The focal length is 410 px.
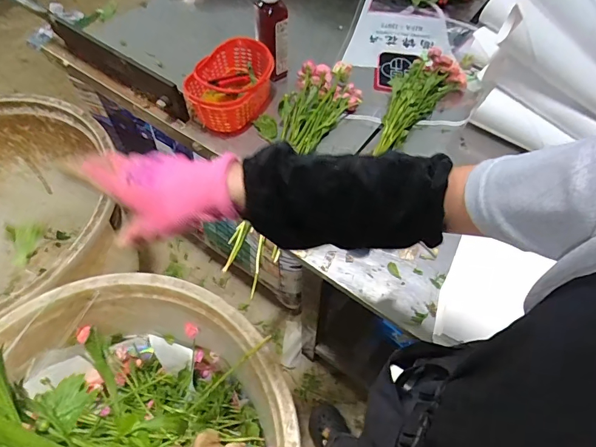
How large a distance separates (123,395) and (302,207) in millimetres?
925

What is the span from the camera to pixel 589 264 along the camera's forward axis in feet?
0.874

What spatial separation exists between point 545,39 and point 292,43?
842 millimetres

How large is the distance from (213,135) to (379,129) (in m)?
0.361

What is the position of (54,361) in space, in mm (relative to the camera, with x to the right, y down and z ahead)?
(-581, 329, 984)

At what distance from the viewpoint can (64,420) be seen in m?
0.283

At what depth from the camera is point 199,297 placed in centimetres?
91.2

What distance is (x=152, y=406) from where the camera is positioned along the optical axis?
3.447ft

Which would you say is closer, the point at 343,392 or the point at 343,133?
the point at 343,133

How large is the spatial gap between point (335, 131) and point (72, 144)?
0.947 metres

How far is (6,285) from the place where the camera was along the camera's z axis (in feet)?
5.233

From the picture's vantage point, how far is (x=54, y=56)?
1.061m

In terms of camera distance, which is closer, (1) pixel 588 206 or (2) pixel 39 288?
(1) pixel 588 206

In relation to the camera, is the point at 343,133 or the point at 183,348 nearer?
the point at 343,133

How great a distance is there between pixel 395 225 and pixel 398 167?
51 millimetres

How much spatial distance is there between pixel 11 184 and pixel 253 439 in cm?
126.3

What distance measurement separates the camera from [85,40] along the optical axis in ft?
3.020

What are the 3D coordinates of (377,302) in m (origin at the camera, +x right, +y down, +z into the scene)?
(0.130, 0.129, 0.673)

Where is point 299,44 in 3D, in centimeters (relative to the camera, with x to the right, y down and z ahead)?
(0.5, -58.9, 135.5)

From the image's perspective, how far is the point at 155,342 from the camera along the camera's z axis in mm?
1104

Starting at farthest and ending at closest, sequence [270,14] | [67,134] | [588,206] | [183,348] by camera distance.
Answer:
[67,134] → [183,348] → [270,14] → [588,206]

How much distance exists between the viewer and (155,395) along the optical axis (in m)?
1.079

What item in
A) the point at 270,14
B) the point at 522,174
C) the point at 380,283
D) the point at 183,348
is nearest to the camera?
the point at 522,174
